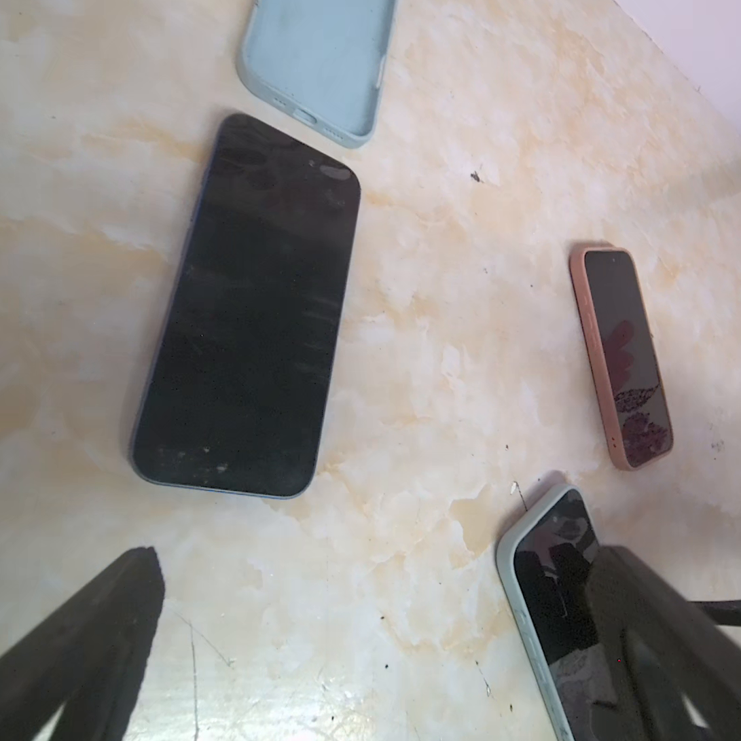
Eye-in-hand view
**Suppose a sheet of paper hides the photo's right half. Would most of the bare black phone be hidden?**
no

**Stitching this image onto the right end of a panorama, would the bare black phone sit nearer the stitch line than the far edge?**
yes

